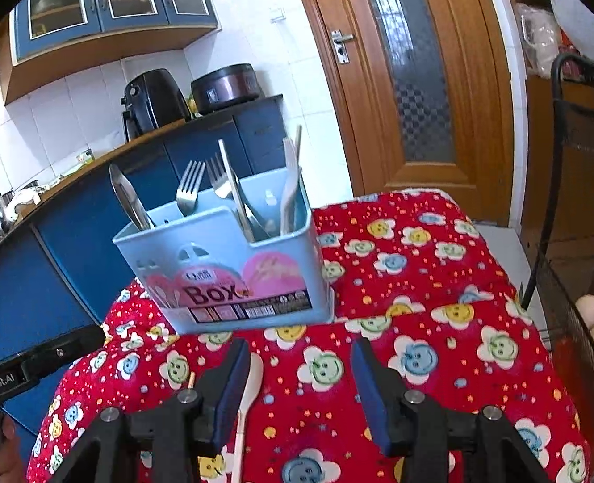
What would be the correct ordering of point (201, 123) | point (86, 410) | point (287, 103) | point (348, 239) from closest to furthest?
point (86, 410)
point (348, 239)
point (201, 123)
point (287, 103)

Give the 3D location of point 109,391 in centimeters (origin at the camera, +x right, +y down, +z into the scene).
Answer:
(-22.1, 16.5, 22.6)

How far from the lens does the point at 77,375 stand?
0.835 feet

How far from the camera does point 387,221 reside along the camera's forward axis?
36.6 cm

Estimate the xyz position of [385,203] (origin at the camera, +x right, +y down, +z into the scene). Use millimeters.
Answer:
(135, -61, 405)

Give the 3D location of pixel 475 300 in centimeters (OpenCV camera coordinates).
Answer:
(16.4, 5.0, 20.8)

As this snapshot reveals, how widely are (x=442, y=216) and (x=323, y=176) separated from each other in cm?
119.6

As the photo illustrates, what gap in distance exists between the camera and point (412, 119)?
1.13 m

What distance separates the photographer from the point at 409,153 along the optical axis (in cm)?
122.6

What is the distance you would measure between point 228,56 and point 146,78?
2.076 ft

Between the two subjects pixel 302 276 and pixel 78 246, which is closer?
pixel 302 276

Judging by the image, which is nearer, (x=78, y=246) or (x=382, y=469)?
(x=382, y=469)

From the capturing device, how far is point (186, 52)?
1293mm

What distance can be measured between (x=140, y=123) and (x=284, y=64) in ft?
2.50

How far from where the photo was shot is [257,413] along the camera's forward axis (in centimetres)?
18.3

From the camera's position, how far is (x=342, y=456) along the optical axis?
0.14m

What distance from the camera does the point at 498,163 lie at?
39.94 inches

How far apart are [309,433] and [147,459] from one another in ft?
0.48

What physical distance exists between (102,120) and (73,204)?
731 millimetres

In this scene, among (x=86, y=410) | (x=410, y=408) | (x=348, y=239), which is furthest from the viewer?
(x=348, y=239)

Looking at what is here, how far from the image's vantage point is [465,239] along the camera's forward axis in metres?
0.29

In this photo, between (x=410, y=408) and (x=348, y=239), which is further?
(x=348, y=239)

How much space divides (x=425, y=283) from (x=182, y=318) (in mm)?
258
